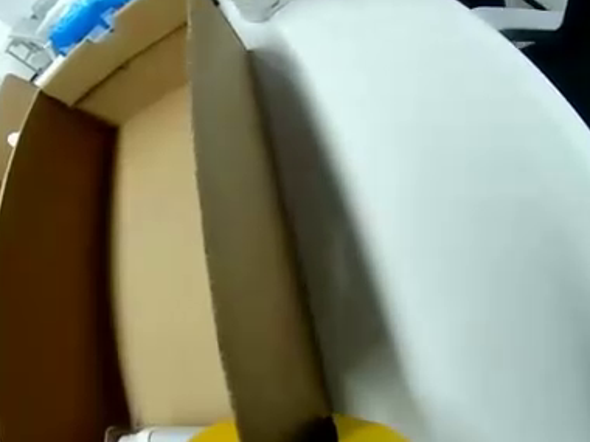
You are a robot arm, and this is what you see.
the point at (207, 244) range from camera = 8.2 cm.
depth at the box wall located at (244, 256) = 10.2 cm.
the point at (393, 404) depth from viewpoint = 12.3 cm.
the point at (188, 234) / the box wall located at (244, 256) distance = 10.0 cm.
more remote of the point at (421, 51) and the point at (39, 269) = The point at (421, 51).
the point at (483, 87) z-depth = 16.4 cm.
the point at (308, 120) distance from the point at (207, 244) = 13.5 cm.
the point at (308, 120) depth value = 19.5 cm.
